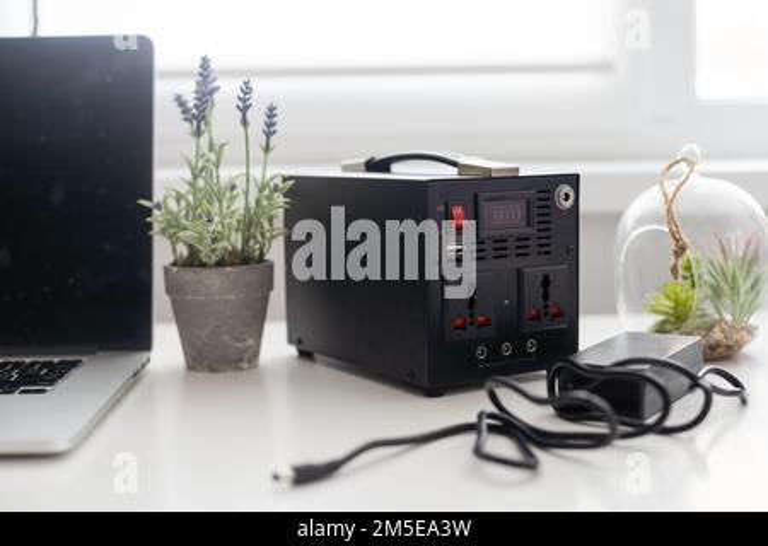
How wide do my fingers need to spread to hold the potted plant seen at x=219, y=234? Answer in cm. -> 11.0cm
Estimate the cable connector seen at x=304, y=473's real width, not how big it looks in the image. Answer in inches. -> 0.5in
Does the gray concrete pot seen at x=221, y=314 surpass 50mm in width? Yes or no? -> yes
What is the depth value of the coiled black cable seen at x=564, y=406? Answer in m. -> 1.198m
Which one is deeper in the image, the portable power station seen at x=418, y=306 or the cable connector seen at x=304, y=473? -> the portable power station
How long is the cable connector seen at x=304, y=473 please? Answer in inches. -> 1.8in
